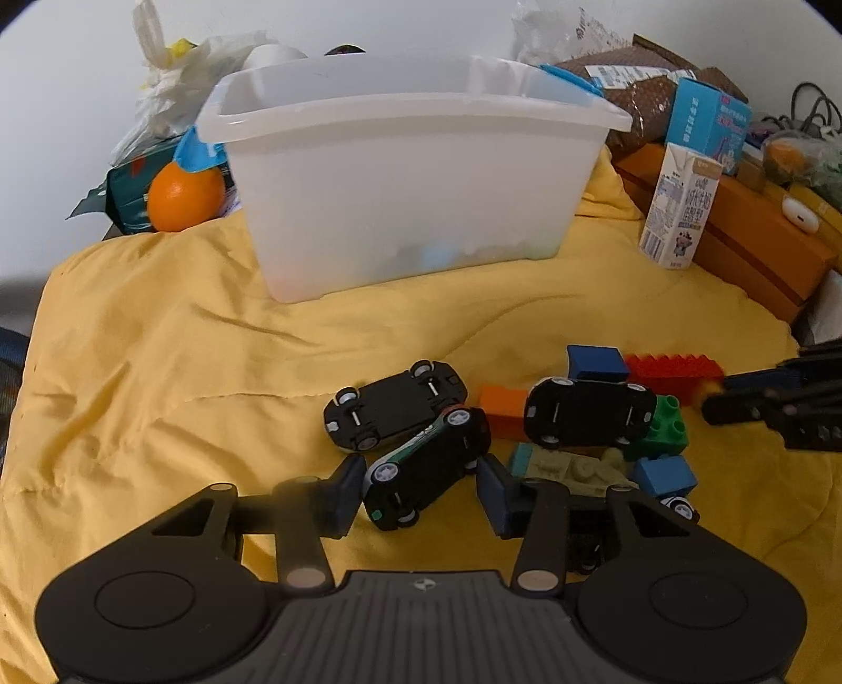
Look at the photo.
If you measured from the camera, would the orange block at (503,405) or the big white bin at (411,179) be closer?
The orange block

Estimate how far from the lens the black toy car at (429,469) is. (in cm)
14.1 cm

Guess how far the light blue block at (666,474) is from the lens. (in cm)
15.2 cm

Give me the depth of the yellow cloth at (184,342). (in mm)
211 mm

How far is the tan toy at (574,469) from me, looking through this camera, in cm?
15.3 cm

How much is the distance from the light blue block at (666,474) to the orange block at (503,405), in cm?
8.6 cm

